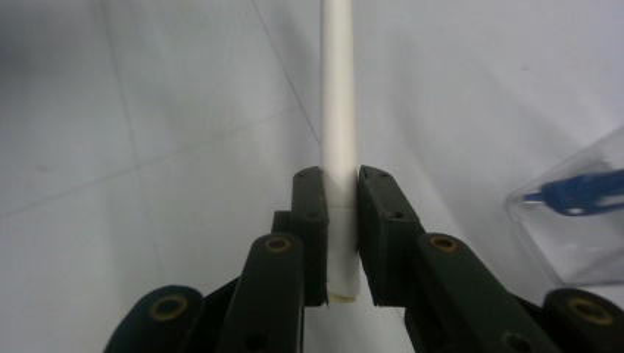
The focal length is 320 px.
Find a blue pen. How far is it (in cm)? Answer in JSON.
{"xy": [574, 193], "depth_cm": 12.2}
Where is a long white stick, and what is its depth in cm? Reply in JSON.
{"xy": [339, 111], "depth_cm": 9.5}
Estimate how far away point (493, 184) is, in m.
0.154
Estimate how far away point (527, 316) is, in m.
0.049
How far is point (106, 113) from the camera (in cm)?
17.4
